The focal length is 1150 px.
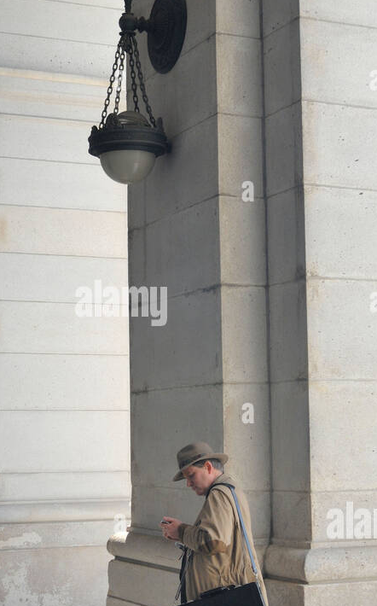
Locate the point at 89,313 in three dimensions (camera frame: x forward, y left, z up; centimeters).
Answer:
(1116, 96, -10)

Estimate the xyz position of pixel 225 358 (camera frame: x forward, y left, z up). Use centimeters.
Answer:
(645, -21, -31)

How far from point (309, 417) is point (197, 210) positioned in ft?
4.76

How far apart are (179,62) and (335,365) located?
7.09 feet

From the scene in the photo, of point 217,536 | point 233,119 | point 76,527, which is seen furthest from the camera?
point 76,527

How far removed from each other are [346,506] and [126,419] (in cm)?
521

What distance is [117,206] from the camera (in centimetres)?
1141

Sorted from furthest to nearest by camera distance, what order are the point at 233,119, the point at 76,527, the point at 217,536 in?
the point at 76,527 → the point at 233,119 → the point at 217,536

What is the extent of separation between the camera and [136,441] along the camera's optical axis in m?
7.43

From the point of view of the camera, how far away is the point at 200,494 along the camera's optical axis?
5.90m

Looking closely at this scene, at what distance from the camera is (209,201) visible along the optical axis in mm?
6683

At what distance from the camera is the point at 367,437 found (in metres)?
6.32

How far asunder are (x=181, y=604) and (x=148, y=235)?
259cm

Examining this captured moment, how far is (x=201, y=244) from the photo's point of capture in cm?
676

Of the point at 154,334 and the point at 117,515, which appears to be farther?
the point at 117,515

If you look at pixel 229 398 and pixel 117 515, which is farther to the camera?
pixel 117 515

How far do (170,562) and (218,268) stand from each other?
5.73ft

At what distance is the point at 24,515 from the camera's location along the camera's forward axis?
34.4 feet

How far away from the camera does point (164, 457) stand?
7.06 meters

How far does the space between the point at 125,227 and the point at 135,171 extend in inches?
177

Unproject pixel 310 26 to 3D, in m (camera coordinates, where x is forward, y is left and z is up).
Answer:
(6.46, -0.67, 1.52)

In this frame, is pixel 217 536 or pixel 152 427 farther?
pixel 152 427

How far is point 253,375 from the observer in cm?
653
